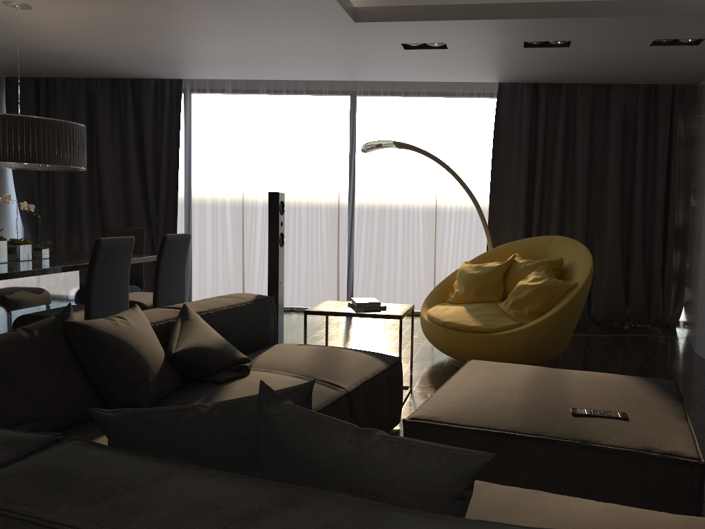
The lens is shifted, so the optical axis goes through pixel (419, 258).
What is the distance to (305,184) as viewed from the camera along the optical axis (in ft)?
22.4

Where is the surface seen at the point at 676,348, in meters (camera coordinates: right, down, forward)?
(2.32, 0.82, 5.47)

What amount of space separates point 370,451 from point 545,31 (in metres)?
3.98

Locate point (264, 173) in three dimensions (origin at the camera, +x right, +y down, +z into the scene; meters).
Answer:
(-1.76, -0.96, 6.87)

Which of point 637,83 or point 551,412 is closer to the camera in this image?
point 551,412

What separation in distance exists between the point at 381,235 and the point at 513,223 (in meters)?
1.49

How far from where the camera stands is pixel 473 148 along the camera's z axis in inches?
262

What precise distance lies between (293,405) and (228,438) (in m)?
0.17

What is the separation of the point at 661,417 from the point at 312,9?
330 centimetres

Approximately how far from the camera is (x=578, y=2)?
4.07 m

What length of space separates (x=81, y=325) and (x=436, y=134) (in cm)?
506

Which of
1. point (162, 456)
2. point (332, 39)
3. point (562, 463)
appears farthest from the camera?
point (332, 39)

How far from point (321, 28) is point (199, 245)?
3453 mm

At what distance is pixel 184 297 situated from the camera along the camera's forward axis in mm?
4653

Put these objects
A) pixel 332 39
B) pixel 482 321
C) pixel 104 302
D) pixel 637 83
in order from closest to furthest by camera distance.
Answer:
pixel 104 302 → pixel 482 321 → pixel 332 39 → pixel 637 83

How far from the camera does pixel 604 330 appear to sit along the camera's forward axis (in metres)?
6.28

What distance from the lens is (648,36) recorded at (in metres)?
4.47

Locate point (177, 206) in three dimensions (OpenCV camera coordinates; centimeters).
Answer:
(-270, -57, 676)

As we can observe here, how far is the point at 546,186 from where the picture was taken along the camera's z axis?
640 cm

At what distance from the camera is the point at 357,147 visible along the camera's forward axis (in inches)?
264

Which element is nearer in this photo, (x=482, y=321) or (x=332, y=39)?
(x=482, y=321)

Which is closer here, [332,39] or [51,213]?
[332,39]

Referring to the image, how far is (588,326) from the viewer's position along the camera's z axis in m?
6.50
